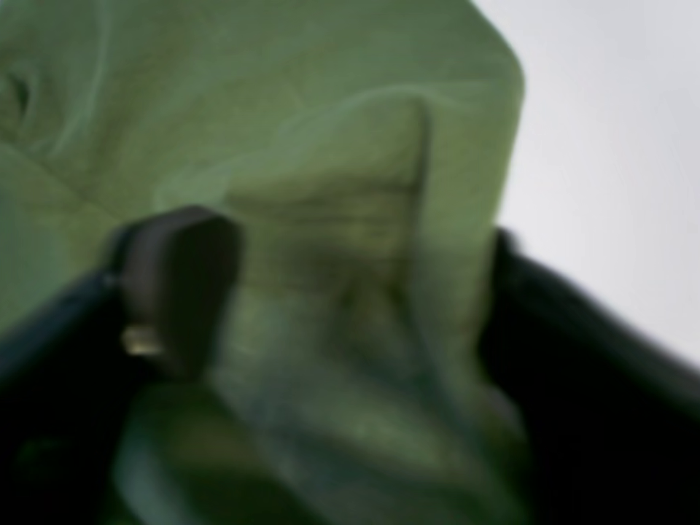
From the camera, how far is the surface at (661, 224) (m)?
0.126

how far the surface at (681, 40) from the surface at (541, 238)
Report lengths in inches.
3.3

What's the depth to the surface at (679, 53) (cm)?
13.7

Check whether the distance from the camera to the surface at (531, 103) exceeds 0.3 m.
Nope

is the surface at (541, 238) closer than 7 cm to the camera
Nope

